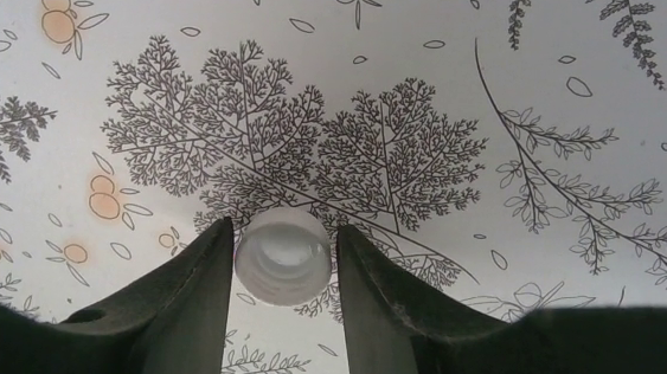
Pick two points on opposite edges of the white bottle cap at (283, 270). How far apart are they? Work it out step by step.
True size: about 3.4 cm
Endpoints: (283, 207), (283, 305)
Size in the image = 305 - 207 = 98 px
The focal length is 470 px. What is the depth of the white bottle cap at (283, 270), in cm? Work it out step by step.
Distance = focal length * true size / size in the image = 470 * 3.4 / 98 = 16.3 cm
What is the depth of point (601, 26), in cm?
12.7
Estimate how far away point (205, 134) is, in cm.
14.9
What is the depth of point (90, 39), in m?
0.141
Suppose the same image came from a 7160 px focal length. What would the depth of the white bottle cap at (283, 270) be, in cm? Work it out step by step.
Distance = focal length * true size / size in the image = 7160 * 3.4 / 98 = 248.4 cm
